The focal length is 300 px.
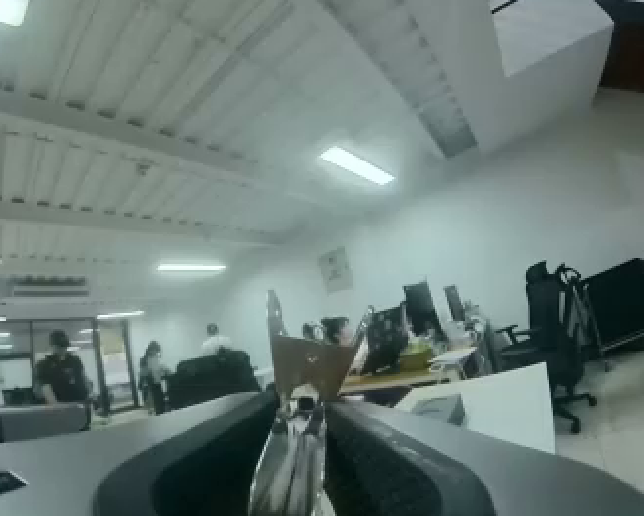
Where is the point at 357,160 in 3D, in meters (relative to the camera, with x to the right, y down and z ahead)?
(0.366, -0.988, 2.947)

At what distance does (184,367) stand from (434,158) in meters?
4.285

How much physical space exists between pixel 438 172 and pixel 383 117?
1.563 metres

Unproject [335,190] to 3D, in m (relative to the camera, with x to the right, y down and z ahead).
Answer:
(0.230, -1.103, 4.794)

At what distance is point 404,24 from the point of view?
2.018m

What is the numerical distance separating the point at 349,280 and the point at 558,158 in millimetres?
3531

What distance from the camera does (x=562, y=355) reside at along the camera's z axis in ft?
6.790

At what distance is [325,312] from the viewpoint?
511.6 cm

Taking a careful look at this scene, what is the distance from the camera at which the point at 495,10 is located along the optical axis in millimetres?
2234

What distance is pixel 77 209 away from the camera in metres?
3.071

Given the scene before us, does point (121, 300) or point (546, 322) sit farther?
point (121, 300)

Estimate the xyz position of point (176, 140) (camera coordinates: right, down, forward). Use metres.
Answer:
(-1.398, -1.127, 2.576)

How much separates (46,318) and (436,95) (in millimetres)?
7041

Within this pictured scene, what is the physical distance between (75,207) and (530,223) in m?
5.824

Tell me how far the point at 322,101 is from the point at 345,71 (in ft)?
1.287

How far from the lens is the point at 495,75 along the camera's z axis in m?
2.252

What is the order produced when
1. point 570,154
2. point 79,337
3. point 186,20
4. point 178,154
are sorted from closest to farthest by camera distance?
point 186,20
point 178,154
point 570,154
point 79,337

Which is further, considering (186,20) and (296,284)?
(296,284)

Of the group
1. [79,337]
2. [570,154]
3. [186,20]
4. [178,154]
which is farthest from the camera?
[79,337]

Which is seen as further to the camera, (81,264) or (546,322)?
(81,264)

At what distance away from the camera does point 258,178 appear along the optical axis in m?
3.431

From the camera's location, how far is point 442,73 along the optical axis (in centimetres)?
268.3

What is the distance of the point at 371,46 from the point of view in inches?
85.98
